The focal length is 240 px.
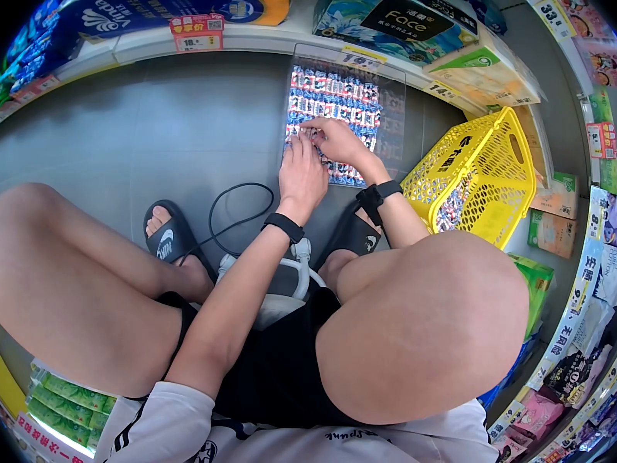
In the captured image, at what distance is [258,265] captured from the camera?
31.8 centimetres

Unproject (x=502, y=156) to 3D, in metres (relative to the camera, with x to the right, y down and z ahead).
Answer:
(0.600, -0.244, 0.527)

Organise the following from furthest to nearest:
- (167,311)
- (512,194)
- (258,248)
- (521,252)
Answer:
(521,252), (512,194), (258,248), (167,311)

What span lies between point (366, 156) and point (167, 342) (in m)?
0.391

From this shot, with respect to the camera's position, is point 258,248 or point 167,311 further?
point 258,248

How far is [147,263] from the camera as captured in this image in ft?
0.826

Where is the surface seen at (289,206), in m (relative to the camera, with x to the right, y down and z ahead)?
(-0.031, -0.040, 0.383)

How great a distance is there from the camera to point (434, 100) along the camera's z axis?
1.954ft

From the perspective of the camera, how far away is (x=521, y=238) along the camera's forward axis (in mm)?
684

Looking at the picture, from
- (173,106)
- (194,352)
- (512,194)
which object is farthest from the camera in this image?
(512,194)

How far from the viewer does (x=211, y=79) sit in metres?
0.469

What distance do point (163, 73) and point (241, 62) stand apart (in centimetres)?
21.2

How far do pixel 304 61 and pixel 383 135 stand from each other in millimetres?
264

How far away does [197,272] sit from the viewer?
0.454 metres

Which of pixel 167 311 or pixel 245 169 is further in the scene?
pixel 245 169

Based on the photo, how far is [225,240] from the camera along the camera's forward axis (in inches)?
22.21

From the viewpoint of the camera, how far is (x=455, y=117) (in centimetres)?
61.0

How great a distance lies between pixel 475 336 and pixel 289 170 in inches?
15.11

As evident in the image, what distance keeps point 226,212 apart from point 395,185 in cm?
38.9

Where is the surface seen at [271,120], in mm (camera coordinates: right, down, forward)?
(-91, -270, 531)

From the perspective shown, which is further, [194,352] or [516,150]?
[516,150]

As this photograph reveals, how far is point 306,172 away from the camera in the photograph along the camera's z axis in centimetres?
41.7

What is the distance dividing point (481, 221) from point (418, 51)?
0.512 meters
